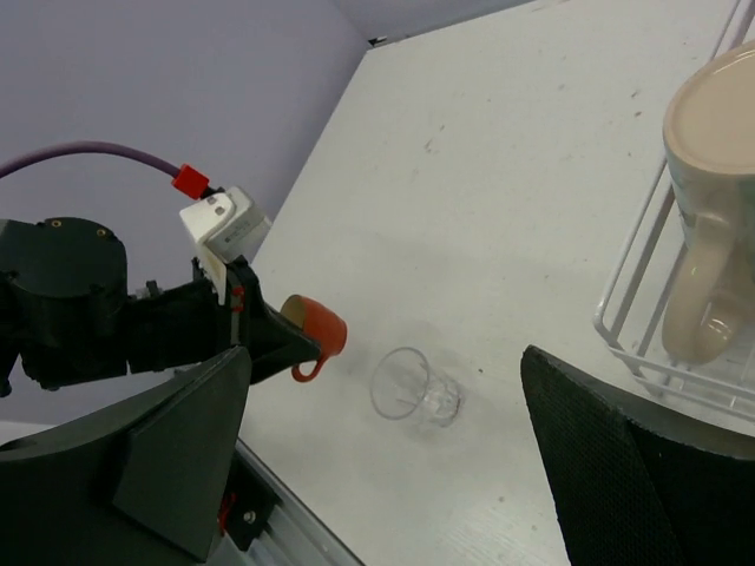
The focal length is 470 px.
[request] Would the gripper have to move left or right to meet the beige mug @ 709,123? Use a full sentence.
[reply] With respect to the fingers, the beige mug @ 709,123 is located on the right.
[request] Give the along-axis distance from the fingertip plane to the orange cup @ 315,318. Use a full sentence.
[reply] Only counting the approach direction, the orange cup @ 315,318 is forward of the fingertip plane by 6.7 in.
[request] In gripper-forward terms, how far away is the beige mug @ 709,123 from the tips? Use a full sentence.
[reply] Counting only the direction the gripper points, the beige mug @ 709,123 is ahead of the jaw tips by 3.9 in.
